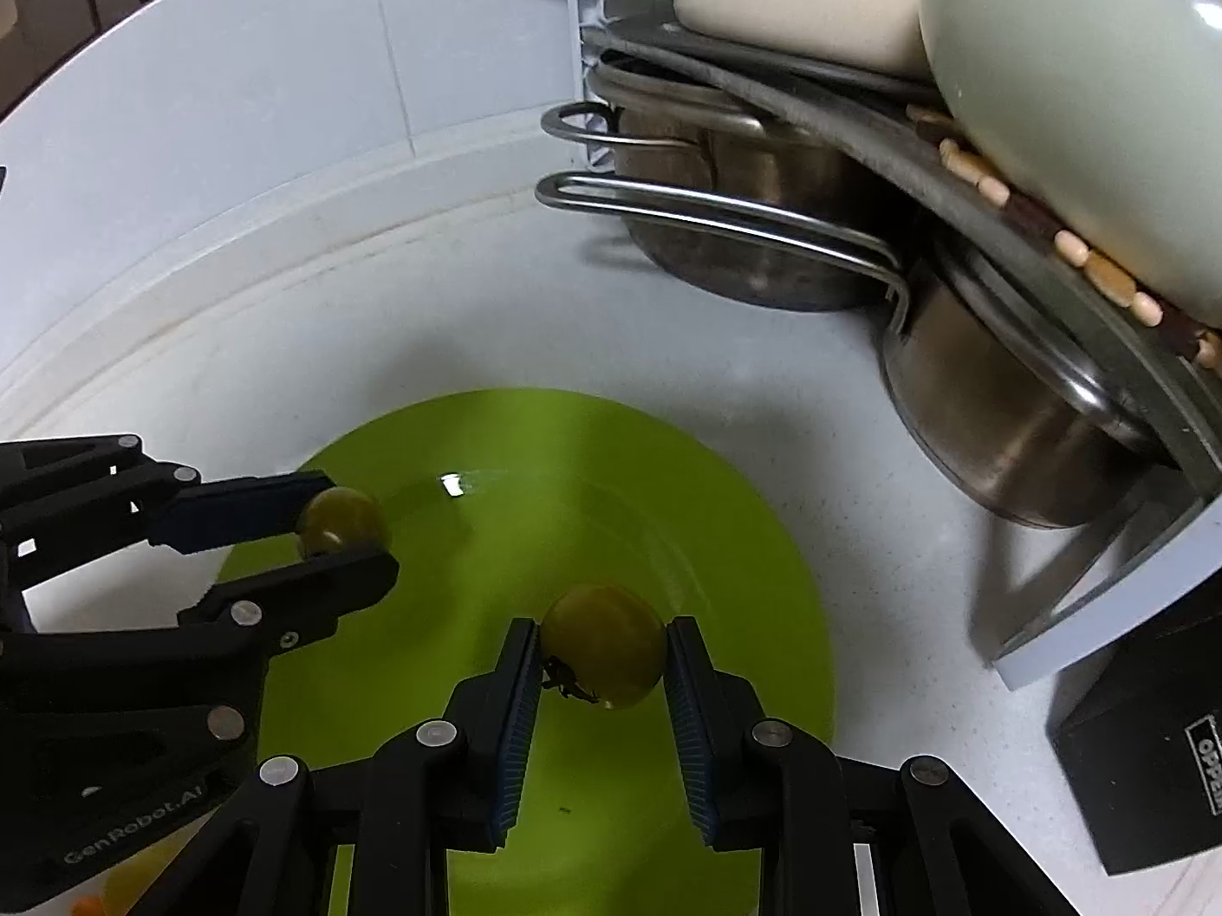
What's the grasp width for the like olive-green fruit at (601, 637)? 0.026 m.
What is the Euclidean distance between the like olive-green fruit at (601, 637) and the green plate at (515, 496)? 0.100 m.
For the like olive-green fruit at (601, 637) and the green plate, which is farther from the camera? The green plate.
